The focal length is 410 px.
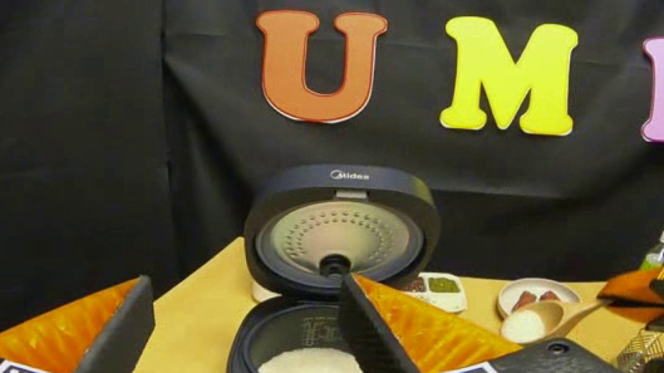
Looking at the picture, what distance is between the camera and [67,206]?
776 mm

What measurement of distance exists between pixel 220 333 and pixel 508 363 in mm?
619

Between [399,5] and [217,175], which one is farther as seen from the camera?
[217,175]

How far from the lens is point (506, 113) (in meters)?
0.855

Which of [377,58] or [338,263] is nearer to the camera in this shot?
[338,263]

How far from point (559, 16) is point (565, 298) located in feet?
2.283

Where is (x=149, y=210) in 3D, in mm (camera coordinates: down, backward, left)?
(88, -993, 479)

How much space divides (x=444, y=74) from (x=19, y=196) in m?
0.994

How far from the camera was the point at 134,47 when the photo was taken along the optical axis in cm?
81.7

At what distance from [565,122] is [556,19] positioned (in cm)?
27.3

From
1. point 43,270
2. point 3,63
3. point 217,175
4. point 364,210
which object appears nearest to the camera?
point 364,210

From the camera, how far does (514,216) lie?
912 millimetres

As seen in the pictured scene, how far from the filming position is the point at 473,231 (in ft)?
3.062

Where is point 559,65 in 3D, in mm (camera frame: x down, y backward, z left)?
(-283, -800, -552)

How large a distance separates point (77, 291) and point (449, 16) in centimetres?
118.8

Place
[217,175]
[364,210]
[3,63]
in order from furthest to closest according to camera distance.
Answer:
1. [217,175]
2. [3,63]
3. [364,210]

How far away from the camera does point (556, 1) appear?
74.8 cm

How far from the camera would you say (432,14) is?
81.6 centimetres

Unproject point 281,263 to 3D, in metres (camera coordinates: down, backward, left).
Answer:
(0.111, -0.493, 0.059)

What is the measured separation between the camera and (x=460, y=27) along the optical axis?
0.809 meters

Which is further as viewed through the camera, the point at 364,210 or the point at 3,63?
the point at 3,63

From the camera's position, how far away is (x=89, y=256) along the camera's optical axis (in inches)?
33.89

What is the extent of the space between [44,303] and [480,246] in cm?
107.5
